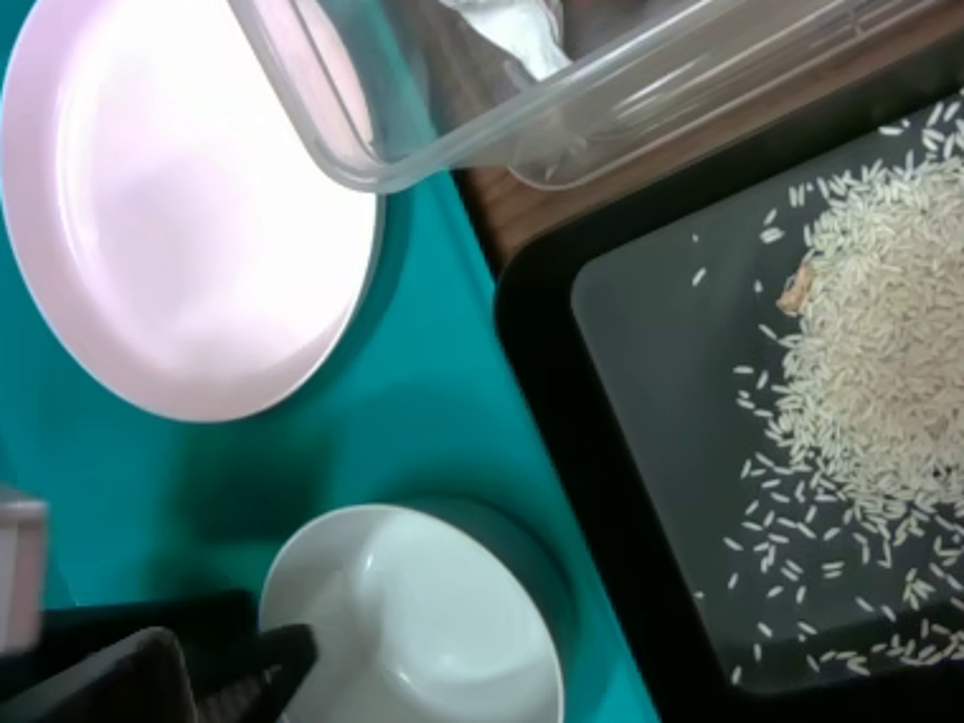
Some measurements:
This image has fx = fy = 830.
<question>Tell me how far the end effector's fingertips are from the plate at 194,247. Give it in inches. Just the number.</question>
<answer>11.9</answer>
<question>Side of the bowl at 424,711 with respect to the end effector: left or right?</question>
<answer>left</answer>
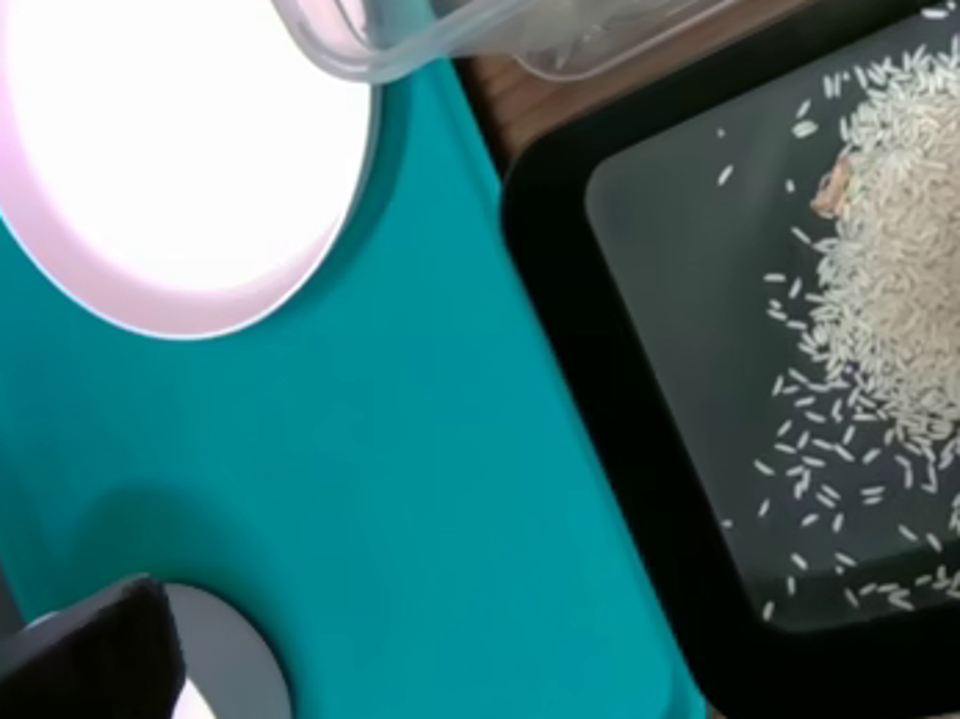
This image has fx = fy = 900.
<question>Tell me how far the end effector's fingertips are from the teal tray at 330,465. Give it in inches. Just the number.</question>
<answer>10.7</answer>
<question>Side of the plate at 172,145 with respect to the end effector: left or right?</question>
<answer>left</answer>
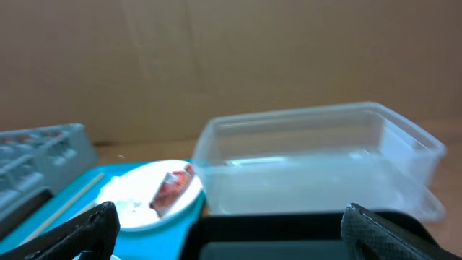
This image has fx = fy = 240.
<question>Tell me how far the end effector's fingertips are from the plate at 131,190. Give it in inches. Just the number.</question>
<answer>16.4</answer>
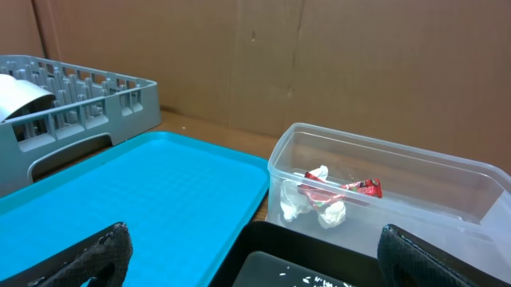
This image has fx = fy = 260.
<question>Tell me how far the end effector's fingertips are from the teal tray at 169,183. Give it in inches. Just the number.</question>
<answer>14.4</answer>
